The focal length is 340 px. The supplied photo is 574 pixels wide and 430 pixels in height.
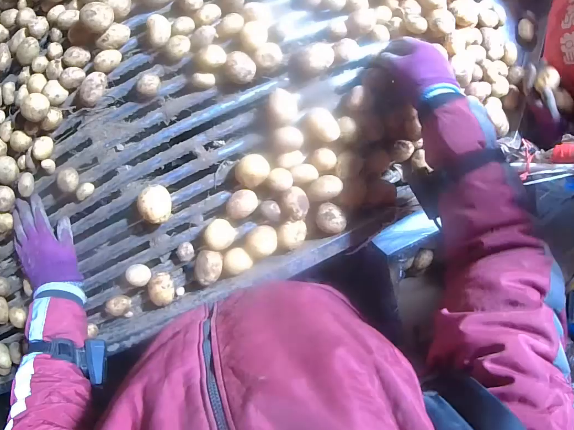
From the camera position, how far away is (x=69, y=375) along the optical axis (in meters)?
0.326

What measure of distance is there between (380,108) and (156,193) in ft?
1.141

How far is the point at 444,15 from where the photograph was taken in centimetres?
43.5

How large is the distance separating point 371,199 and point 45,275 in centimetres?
51.6

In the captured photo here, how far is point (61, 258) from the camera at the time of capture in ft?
1.395

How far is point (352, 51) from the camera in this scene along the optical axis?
46.4cm

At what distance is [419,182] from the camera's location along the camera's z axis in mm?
400

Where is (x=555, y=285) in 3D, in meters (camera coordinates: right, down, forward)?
(0.256, 0.071, 0.246)

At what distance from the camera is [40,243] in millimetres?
411

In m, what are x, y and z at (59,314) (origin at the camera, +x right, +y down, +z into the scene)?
(-0.311, 0.138, 0.373)

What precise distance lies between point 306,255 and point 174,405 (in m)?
0.324

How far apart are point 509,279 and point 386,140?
12.21 inches

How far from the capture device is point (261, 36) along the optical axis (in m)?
0.430

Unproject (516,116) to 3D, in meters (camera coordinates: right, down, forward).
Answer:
(0.438, -0.184, 0.522)

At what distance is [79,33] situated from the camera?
37.0 centimetres

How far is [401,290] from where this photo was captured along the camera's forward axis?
58.7 cm
